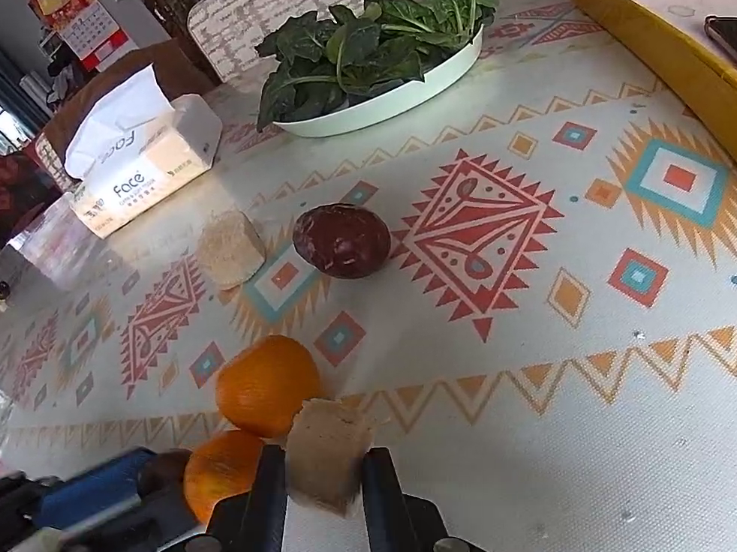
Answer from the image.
Question: How wide must the gripper open to fit around the dark round fruit at column 340, row 240? I need it in cm. Return JSON.
Answer: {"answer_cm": 3.0}

Question: dist the beige cut chunk at column 327, row 446 to the dark round fruit at column 340, row 240? I need it in cm. Return JSON.
Answer: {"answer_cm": 9.0}

Question: between the beige cut chunk at column 327, row 446 and the dark round fruit at column 340, row 240 which is further from camera
Return JSON.
Answer: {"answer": "dark round fruit"}

